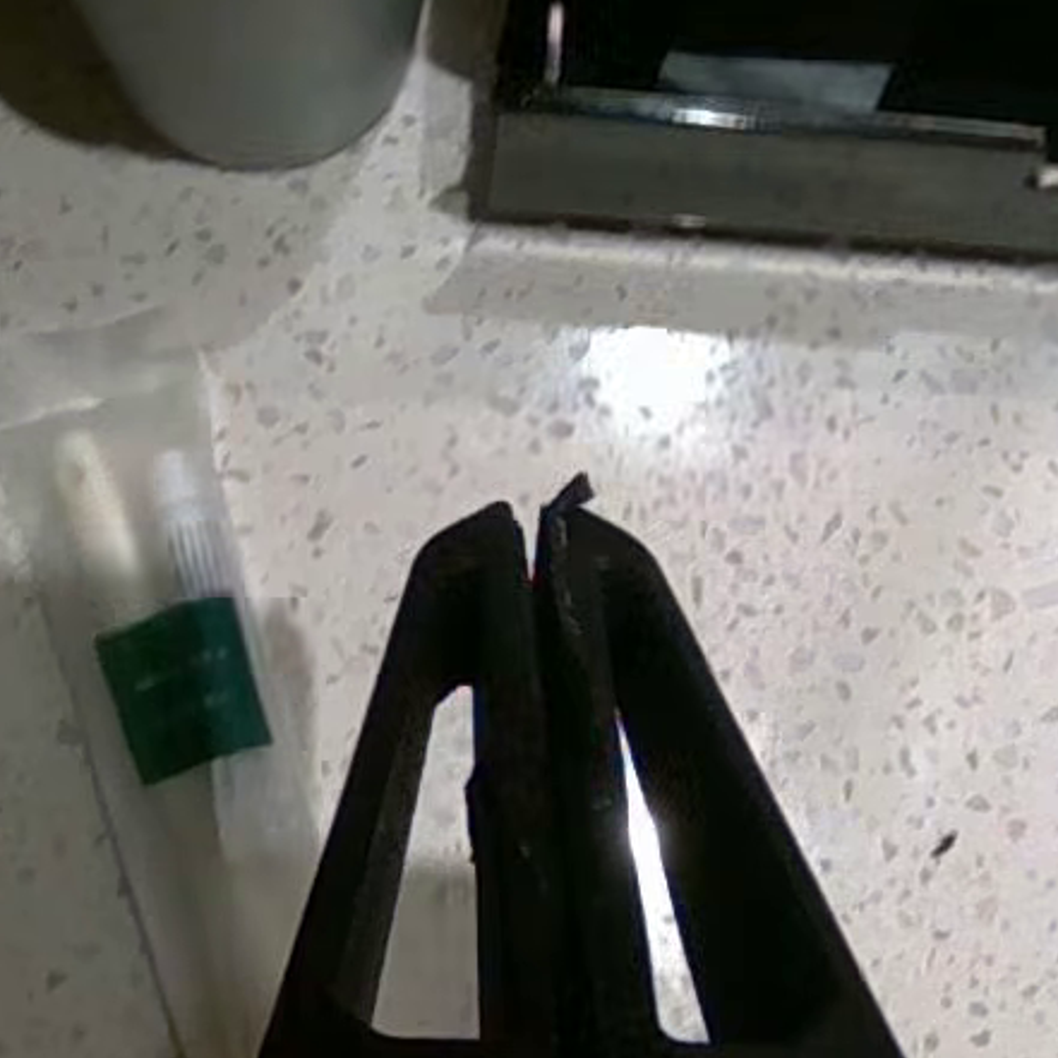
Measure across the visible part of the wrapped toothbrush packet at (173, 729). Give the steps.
Real size ~ 3.6 cm
Edges: (86, 753), (279, 701)
Size in the image = sqrt((279 - 86)**2 + (753 - 701)**2) = 200 px
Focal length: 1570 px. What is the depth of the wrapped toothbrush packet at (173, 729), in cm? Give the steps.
Depth = focal length * real size / size in the image = 1570 * 3.6 / 200 = 28.3 cm
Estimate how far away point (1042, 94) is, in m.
0.272
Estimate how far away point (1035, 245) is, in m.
0.285
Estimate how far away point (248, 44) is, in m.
0.239
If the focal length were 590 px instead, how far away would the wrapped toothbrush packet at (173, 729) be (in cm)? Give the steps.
Depth = focal length * real size / size in the image = 590 * 3.6 / 200 = 10.6 cm
